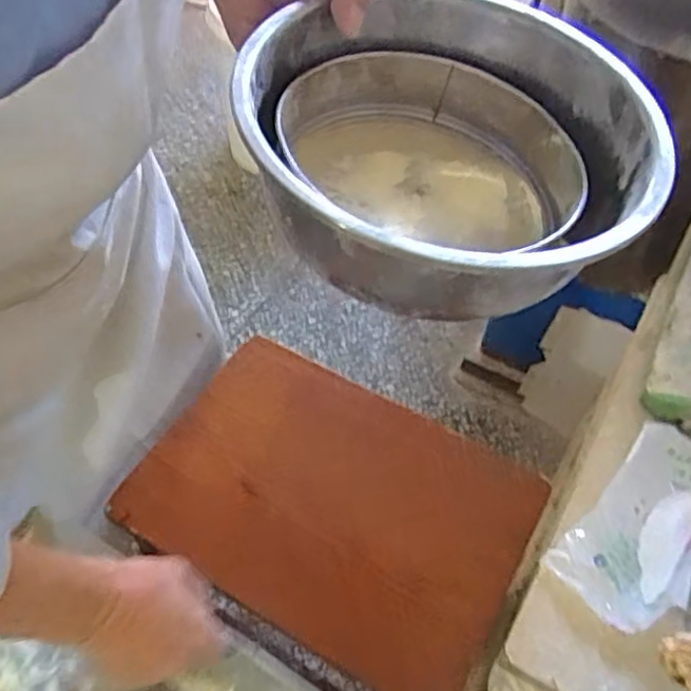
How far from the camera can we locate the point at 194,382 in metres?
0.784

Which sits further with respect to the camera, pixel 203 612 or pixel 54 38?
pixel 203 612

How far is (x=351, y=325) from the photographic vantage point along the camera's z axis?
4.686 feet

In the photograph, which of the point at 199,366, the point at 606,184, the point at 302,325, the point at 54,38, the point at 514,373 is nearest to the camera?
the point at 54,38

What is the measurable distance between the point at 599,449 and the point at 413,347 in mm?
806

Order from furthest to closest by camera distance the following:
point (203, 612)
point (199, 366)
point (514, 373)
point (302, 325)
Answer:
1. point (302, 325)
2. point (514, 373)
3. point (199, 366)
4. point (203, 612)

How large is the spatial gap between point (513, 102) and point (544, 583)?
1.122 feet

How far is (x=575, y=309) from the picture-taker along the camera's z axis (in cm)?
113.9

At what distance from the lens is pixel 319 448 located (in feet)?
2.378

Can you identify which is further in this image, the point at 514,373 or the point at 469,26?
the point at 514,373

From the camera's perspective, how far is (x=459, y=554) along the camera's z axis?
669mm

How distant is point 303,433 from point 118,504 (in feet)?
0.635

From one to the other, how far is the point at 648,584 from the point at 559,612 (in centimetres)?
6.6

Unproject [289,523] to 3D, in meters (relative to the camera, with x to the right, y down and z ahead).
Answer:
(-0.053, 0.169, 0.672)

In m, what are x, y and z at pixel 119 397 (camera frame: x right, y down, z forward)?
(-0.209, 0.048, 0.653)

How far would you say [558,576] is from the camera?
527 millimetres

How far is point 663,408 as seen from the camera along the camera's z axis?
23.58 inches

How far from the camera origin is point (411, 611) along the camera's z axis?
0.626 meters

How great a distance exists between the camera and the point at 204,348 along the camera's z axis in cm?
78.9

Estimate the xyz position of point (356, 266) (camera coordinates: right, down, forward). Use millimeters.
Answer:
(5, -38, 340)

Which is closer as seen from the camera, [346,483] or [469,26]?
[469,26]

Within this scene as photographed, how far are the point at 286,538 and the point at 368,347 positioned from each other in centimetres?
77.2

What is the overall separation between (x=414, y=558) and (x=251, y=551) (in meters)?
0.151
